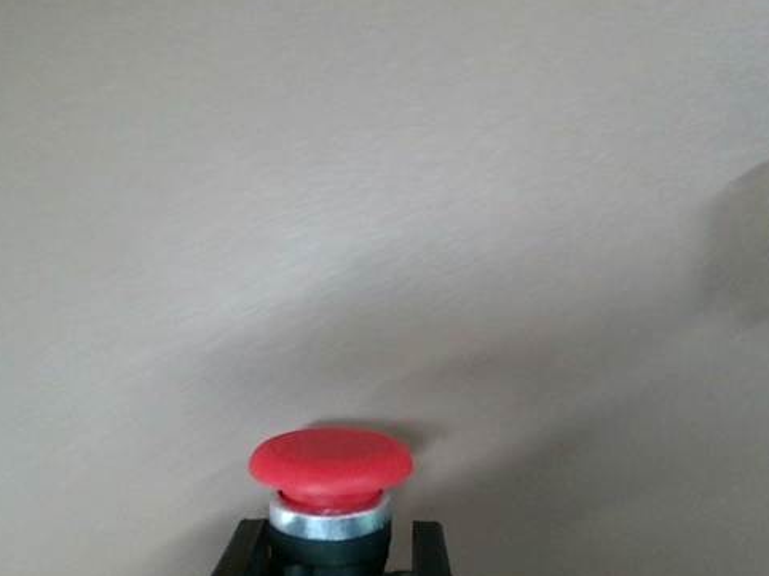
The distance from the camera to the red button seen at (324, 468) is 14 cm.
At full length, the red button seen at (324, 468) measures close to 4 cm.
